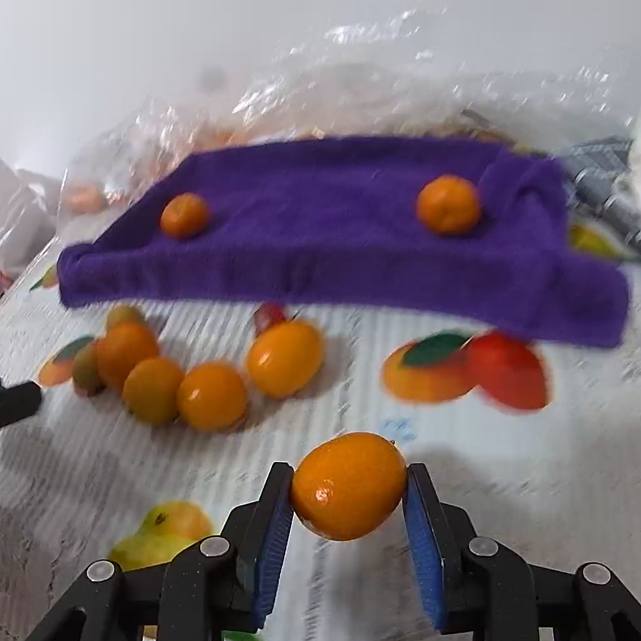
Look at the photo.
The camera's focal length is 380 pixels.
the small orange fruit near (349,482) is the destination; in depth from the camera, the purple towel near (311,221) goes closer
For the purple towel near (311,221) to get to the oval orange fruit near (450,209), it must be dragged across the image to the right.
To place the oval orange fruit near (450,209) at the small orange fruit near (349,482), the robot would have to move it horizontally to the left in the image.
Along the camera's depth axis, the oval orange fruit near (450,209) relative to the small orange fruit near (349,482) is farther.
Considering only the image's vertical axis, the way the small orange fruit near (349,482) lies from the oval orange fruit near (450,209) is down.
